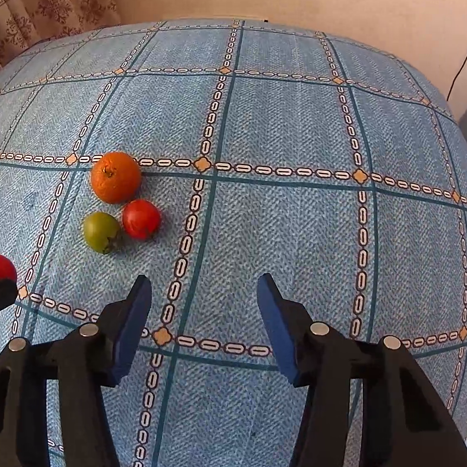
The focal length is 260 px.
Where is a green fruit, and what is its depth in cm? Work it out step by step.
Location: (101, 228)
Endpoints: (95, 251), (105, 212)
Size in pixels = √((105 − 95)² + (251 − 212)²) = 40 px
Actual size ≈ 2.7 cm
Depth = focal length × actual size ÷ size in pixels = 260 × 2.7 ÷ 40 = 17.6 cm
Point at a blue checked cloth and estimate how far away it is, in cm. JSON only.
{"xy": [304, 157], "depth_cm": 19.1}
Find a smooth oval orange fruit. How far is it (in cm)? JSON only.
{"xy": [115, 173], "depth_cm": 17.1}
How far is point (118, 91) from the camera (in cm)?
24.5
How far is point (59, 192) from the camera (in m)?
0.204
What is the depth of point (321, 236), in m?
0.166
